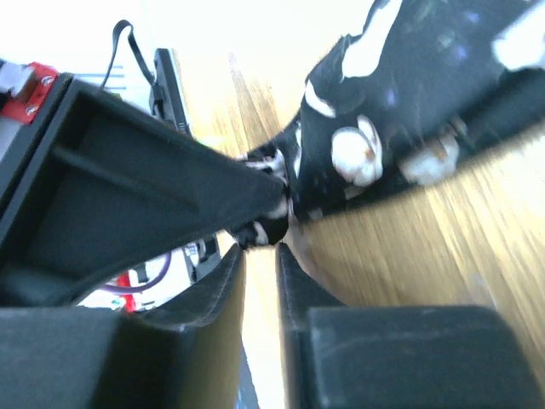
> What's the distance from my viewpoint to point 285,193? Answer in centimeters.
13.0 cm
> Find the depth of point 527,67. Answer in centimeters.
5.8 cm
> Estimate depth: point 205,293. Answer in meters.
0.090 m
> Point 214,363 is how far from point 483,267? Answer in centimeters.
6.4 cm
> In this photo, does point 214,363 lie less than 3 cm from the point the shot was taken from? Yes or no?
no
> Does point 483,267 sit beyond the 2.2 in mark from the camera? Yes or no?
yes
